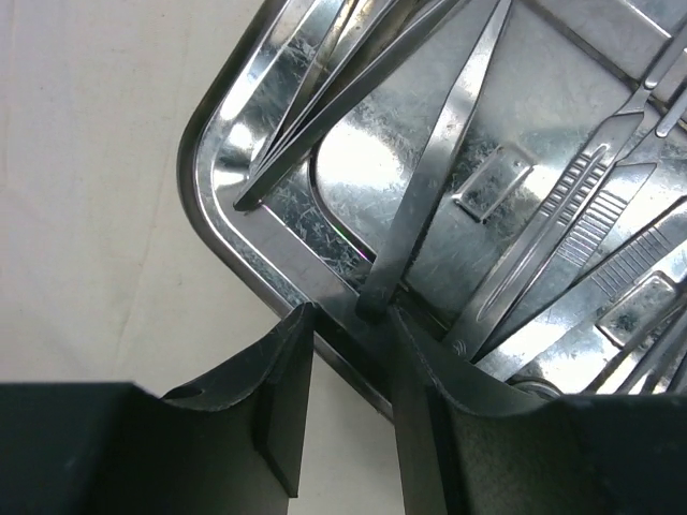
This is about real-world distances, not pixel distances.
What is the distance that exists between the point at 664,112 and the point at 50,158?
225 mm

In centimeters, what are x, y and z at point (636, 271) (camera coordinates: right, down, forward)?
(8.3, 0.2, 12.3)

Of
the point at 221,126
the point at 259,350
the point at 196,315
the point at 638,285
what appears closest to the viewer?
the point at 259,350

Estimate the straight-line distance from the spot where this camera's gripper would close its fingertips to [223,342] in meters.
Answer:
0.055

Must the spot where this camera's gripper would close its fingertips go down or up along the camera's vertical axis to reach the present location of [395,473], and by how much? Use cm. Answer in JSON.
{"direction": "down", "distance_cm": 6.1}

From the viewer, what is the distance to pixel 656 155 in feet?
0.393

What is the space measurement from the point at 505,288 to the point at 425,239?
30 millimetres

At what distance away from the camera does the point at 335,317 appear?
14.8cm

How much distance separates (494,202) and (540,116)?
2.8 cm

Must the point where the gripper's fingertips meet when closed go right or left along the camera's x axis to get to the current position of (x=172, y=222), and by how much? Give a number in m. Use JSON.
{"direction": "left", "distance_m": 0.070}

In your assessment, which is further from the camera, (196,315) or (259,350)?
(196,315)

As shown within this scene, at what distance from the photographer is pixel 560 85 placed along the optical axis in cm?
12.3

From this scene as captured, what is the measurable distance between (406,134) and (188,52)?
0.289ft

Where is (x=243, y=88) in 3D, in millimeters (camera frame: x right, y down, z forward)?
(-37, -60, 145)

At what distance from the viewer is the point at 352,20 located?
13.3 centimetres

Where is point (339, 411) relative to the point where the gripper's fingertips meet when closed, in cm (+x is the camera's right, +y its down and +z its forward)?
(-0.3, 3.8, 0.9)

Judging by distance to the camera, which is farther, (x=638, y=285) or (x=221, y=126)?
(x=221, y=126)

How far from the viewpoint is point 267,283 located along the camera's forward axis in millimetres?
151

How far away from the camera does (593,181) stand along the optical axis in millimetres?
125

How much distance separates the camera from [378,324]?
0.478 feet

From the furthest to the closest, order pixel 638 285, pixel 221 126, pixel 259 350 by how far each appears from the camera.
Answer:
pixel 221 126, pixel 638 285, pixel 259 350

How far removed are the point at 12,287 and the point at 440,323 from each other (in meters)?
0.197

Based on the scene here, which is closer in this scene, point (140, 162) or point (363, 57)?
point (363, 57)

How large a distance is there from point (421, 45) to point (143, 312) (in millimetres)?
149

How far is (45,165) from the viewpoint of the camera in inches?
7.06

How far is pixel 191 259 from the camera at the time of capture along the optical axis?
167 mm

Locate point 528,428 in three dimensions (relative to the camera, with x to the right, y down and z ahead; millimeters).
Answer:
(16, 15, 38)
